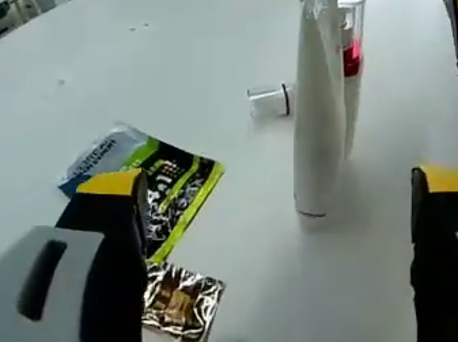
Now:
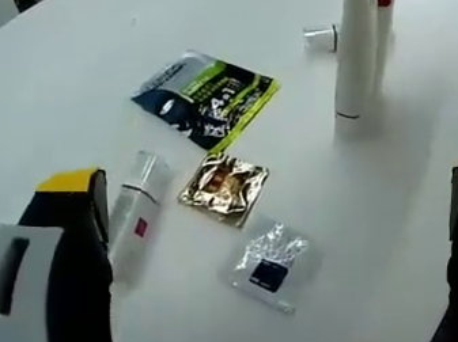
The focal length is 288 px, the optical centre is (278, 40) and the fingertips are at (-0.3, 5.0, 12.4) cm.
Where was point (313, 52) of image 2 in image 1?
[261, 119]
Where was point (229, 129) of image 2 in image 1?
[169, 230]
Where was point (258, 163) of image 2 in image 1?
[209, 274]
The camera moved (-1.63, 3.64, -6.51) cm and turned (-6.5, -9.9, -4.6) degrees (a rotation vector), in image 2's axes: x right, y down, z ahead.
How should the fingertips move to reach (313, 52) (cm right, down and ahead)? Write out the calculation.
Same point in image 1: (261, 119)
Lens distortion: too large to triangulate
Depth by eye ≈ 38.2 cm
Right of the camera = (x - centre x) × depth / focal length = (313 - 278) × 38.2 / 288 = 4.6 cm
Down from the camera = (y - centre y) × depth / focal length = (52 - 40) × 38.2 / 288 = 1.6 cm
Offset = (right, down, depth) - fingertips = (4.6, 1.6, 38.2) - (-0.3, 5.0, 12.4) = (4.9, -3.4, 25.8) cm
Between the fingers? no
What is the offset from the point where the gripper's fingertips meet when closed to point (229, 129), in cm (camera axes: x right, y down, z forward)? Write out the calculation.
Same point in image 1: (169, 230)
Lens distortion: too large to triangulate
Depth by eye ≈ 28.1 cm
Right of the camera ≈ -5.0 cm
Down from the camera ≈ 9.1 cm
Offset = (right, down, depth) - fingertips = (-5.0, 9.1, 28.1) - (-0.3, 5.0, 12.4) = (-4.7, 4.1, 15.7) cm
Between the fingers? no
